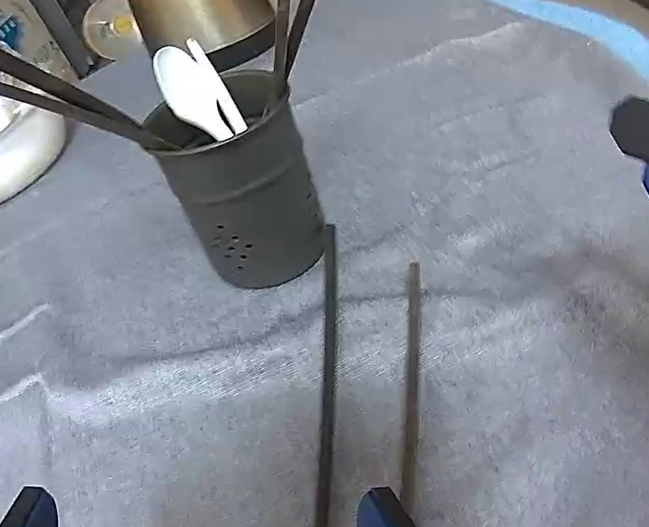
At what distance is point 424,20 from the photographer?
1.767 feet

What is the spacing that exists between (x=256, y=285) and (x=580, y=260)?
188mm

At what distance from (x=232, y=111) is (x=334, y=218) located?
0.308 ft

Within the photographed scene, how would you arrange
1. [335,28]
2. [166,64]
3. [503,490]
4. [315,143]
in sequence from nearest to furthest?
[503,490], [166,64], [315,143], [335,28]

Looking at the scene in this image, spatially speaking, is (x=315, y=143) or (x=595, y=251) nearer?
(x=595, y=251)

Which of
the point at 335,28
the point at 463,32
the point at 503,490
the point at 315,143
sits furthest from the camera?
the point at 335,28

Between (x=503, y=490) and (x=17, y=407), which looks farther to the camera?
(x=17, y=407)

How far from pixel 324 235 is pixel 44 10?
2.724 metres

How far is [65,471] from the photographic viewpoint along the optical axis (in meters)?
0.233

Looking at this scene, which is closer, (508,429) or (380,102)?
(508,429)

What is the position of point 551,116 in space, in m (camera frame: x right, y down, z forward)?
(0.182, -0.120, 0.368)

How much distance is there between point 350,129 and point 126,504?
31.0 cm

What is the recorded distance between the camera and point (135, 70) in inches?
25.02

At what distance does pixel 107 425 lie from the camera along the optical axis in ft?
0.817

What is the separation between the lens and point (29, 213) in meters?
0.436

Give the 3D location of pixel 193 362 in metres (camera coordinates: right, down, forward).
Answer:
(-0.070, 0.053, 0.266)

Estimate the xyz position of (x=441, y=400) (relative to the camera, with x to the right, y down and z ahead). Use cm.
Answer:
(5.6, 6.0, 22.8)

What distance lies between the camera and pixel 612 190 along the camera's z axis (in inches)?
11.90

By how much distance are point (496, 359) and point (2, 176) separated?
0.473 meters

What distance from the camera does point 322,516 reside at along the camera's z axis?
198 mm

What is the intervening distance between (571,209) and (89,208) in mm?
371

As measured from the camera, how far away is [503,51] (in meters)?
0.450

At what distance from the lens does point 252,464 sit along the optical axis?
8.74 inches
